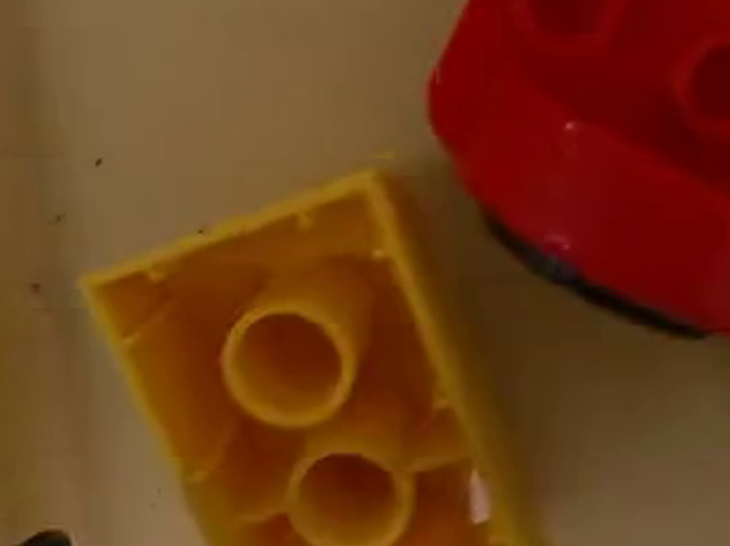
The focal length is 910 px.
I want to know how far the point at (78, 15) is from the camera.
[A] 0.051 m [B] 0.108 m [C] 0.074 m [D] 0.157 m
[B]
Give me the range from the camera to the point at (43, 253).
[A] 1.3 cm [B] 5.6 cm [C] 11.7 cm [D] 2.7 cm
[C]
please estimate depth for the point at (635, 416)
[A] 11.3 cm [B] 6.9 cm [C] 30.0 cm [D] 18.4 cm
[A]
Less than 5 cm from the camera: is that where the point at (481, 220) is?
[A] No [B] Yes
[A]
